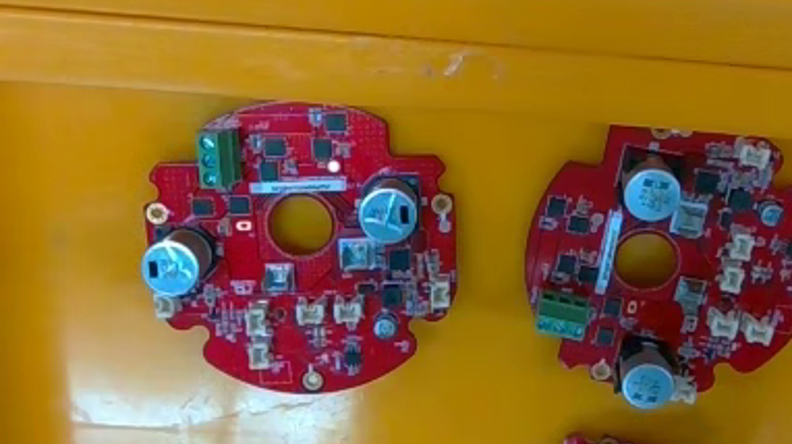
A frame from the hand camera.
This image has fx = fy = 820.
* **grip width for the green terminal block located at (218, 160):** 0.011 meters.
